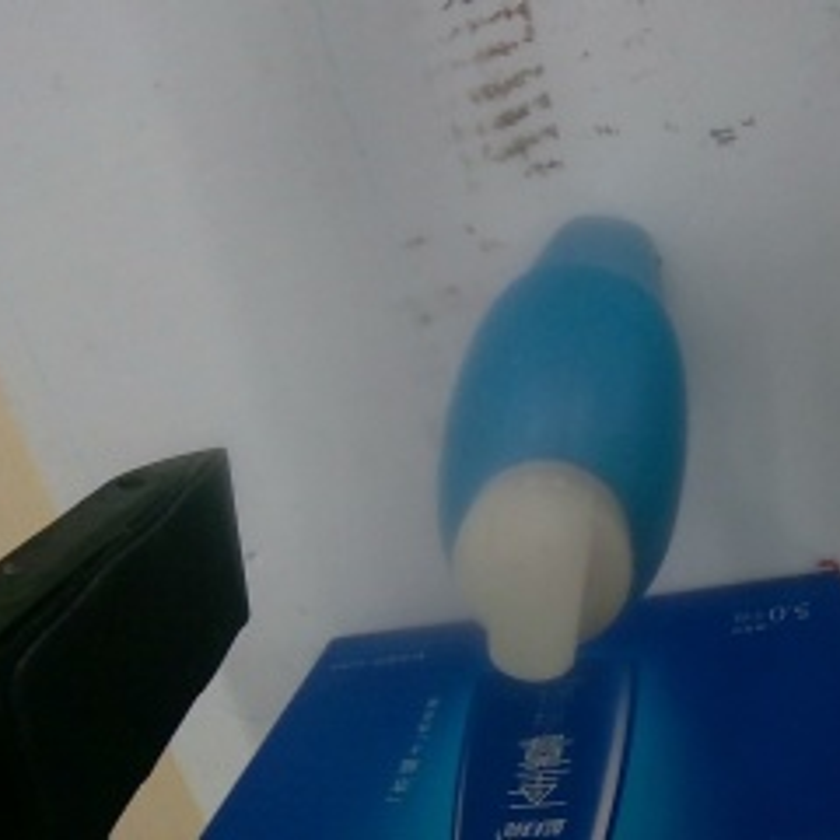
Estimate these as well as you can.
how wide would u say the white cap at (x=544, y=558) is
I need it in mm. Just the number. 31
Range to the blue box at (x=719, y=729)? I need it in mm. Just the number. 262
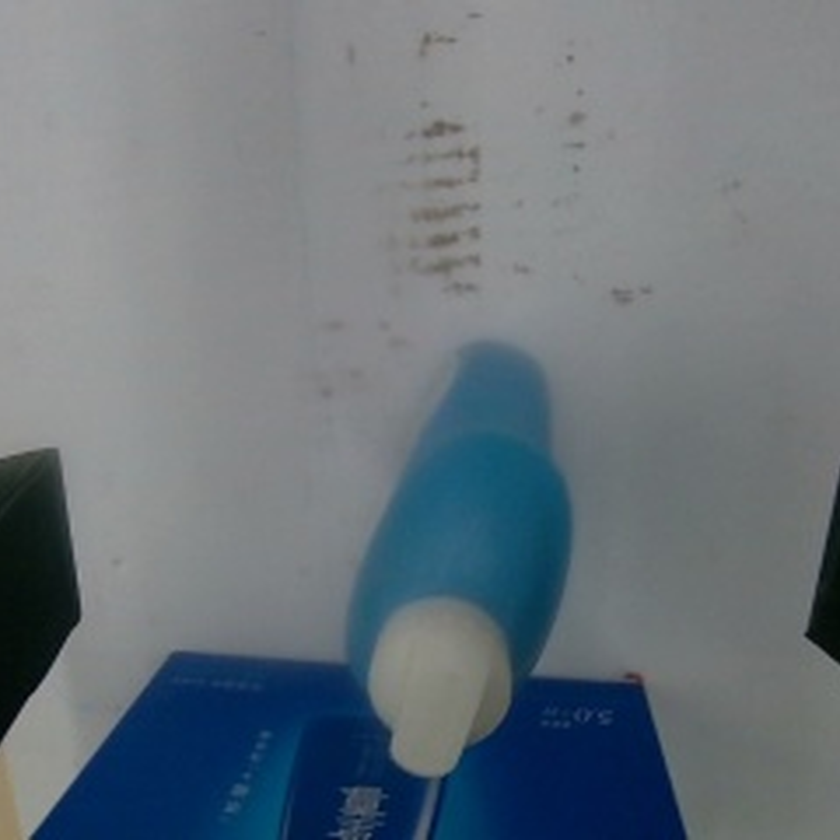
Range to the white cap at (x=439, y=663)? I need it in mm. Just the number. 168
